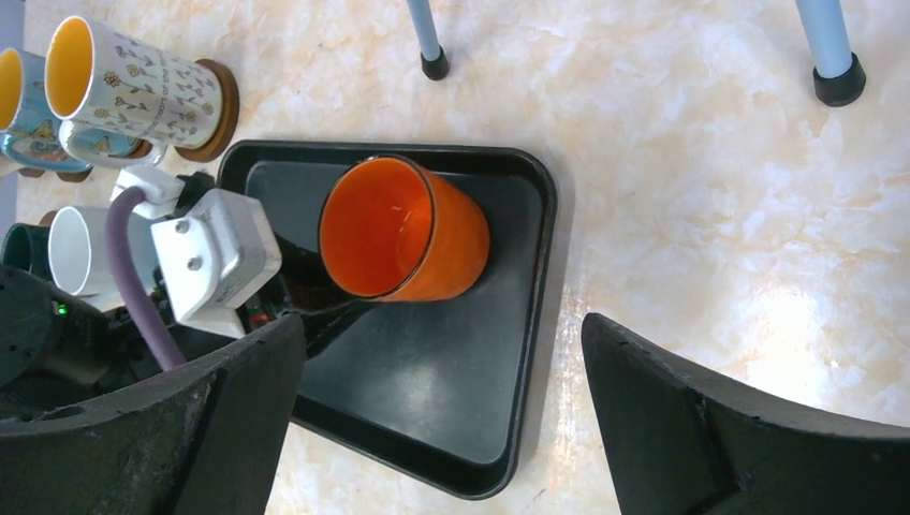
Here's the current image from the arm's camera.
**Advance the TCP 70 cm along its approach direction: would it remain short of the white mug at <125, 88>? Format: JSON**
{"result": false}

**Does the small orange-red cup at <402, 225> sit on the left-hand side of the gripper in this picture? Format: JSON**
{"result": true}

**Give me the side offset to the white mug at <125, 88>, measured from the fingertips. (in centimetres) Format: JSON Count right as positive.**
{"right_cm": -27.7}

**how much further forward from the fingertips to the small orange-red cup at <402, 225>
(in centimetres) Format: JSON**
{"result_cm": 16.4}

